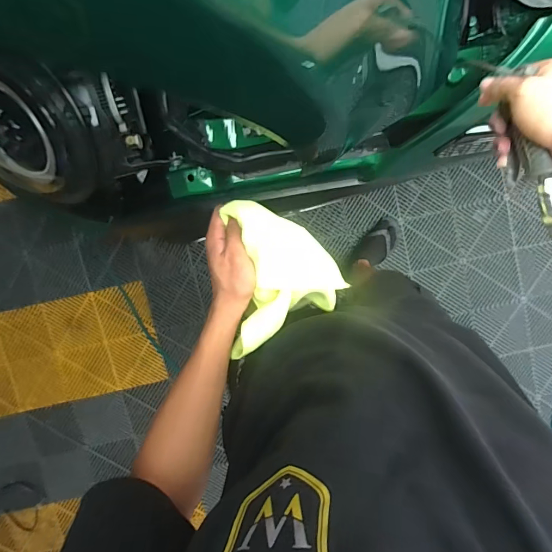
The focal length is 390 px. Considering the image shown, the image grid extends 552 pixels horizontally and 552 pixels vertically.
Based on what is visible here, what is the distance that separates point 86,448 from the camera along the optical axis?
150.7 centimetres

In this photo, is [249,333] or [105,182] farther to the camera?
[105,182]

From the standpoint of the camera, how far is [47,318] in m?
1.465

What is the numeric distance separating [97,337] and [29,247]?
0.428m

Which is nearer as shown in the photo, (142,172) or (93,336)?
(142,172)

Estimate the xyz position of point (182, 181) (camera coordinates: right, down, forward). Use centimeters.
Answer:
(-16.6, -16.7, 68.7)

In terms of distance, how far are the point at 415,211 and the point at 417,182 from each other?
0.106m

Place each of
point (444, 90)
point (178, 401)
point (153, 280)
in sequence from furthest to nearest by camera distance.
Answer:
point (153, 280) > point (444, 90) > point (178, 401)

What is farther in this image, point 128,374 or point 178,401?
point 128,374

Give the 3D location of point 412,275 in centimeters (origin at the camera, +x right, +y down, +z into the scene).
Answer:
(51.8, -0.3, 147.1)

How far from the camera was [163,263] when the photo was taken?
1446mm

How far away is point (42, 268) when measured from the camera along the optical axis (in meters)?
1.498

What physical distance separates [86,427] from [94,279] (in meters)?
0.578

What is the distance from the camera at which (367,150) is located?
67.2 centimetres

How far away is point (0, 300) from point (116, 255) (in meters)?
0.523

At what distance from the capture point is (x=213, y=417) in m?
0.458

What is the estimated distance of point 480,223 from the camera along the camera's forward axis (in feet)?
4.722

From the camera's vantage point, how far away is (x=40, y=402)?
59.31 inches

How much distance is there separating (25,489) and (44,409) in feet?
1.082

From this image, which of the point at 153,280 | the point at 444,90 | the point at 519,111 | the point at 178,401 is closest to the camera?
the point at 519,111

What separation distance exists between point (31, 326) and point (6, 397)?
0.302 meters

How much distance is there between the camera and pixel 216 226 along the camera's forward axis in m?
0.476

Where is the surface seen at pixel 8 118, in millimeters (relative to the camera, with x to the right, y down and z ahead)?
(-451, -266, 654)
